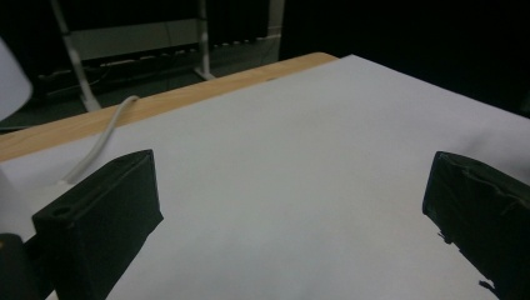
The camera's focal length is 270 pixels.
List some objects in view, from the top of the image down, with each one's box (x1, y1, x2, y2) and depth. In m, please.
white metal frame: [50, 0, 215, 111], 1.447 m
black curtain: [280, 0, 530, 112], 0.768 m
white paper sheet: [1, 56, 530, 300], 0.315 m

